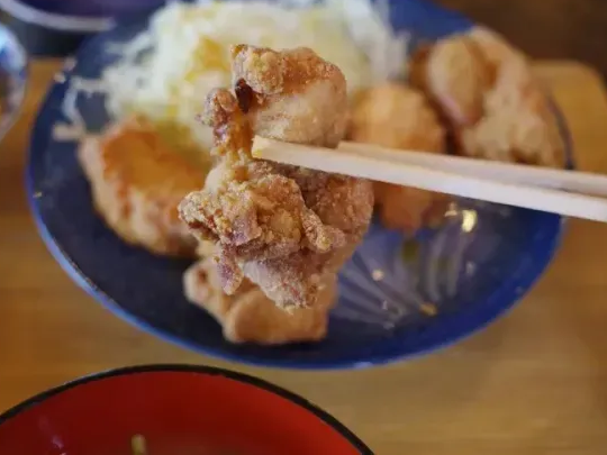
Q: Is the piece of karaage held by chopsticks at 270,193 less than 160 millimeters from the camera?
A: no
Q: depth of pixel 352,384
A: 423 millimeters
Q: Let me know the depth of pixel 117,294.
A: 421 millimeters
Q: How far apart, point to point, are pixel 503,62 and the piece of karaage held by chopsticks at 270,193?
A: 193 millimeters
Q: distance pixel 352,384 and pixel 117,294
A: 91 millimeters
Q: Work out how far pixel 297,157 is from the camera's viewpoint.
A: 348 millimeters
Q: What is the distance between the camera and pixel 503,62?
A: 494 millimeters
